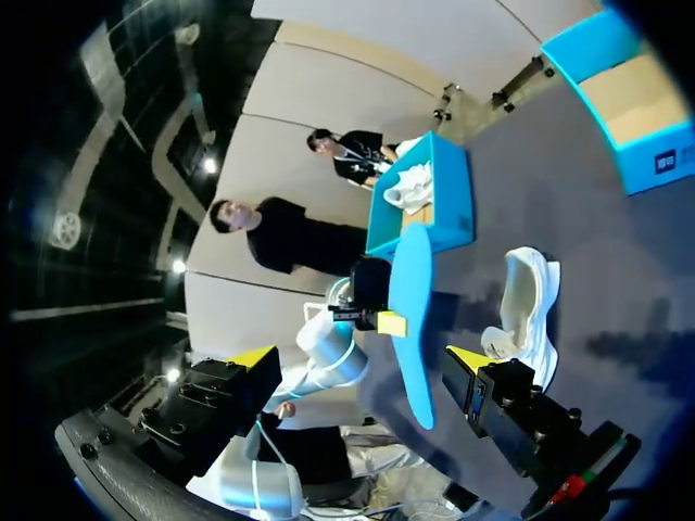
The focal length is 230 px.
Relative to the camera, is the insole at pixel <416, 315> nearer than point <256, 163>? Yes.
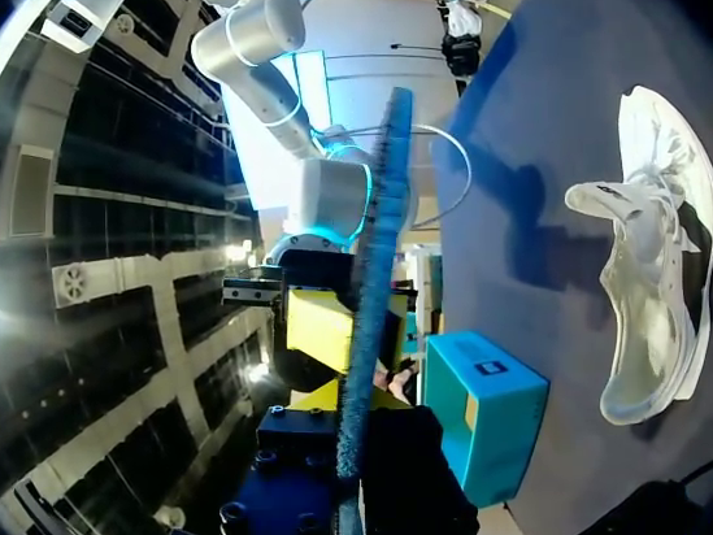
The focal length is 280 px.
Relative to the camera, is point <468, 296> nearer than point <151, 120>? Yes.
